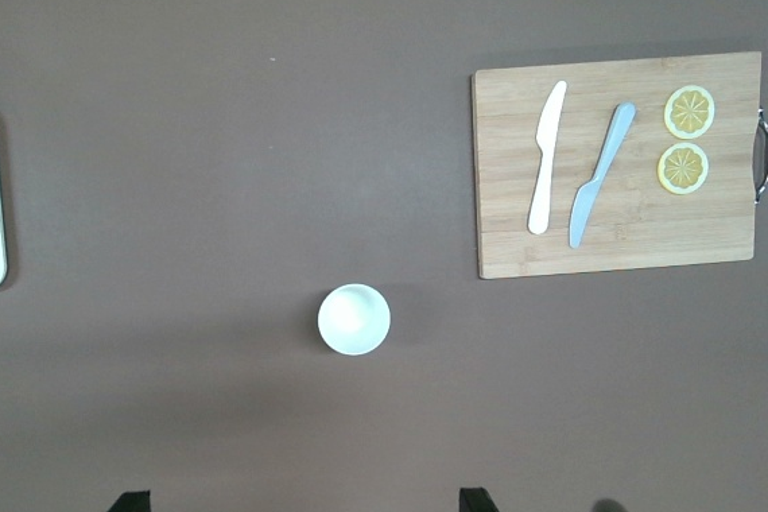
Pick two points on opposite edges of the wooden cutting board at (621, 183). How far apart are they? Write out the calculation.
Physical size ≈ 24.0 cm
Opposite edges: (613, 62), (627, 268)
Size in the image = √((627 − 613)² + (268 − 62)²) = 206 px
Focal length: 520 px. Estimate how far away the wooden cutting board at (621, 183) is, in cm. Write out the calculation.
Distance from the camera = focal length × physical size / size in the image = 520 × 24.0 / 206 = 60.6 cm
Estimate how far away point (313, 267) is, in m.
0.628
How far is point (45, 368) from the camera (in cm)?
63.6
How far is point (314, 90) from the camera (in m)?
0.601
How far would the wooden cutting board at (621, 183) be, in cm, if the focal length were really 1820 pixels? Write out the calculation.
Distance from the camera = focal length × physical size / size in the image = 1820 × 24.0 / 206 = 212.0 cm
